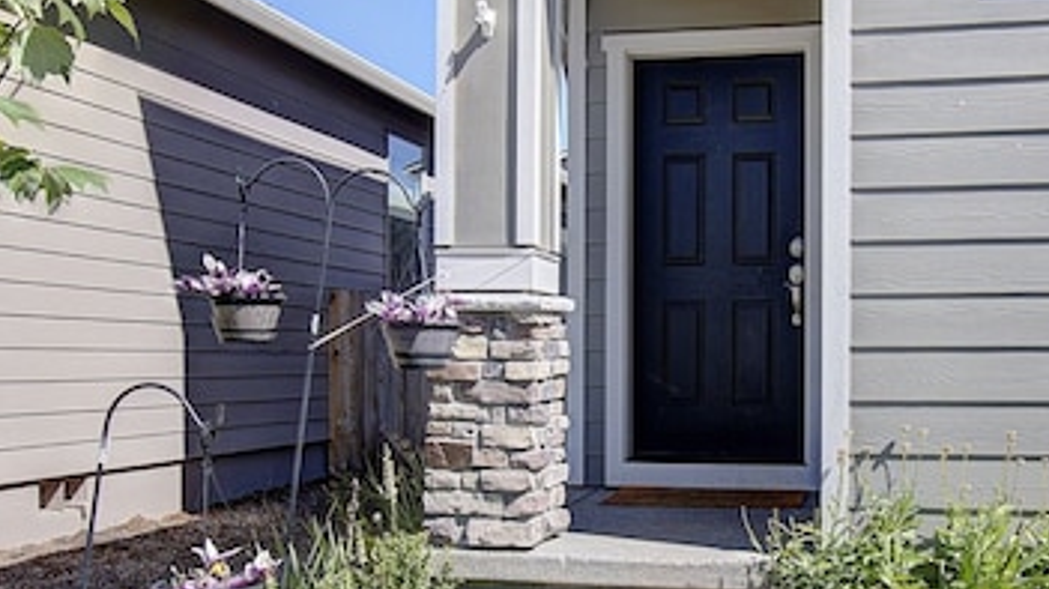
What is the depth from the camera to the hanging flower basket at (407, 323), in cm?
410.5
